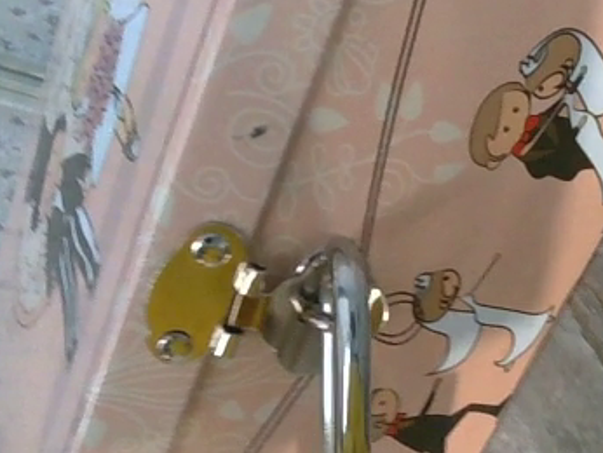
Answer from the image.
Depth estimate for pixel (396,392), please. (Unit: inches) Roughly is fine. 5 in.
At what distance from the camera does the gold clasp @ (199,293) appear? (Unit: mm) 94 mm.
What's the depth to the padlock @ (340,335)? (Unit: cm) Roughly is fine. 8 cm.
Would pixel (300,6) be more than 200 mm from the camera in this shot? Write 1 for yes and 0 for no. 0
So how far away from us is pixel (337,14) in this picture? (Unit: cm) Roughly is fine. 9 cm.
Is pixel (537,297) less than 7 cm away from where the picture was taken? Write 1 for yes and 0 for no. 0
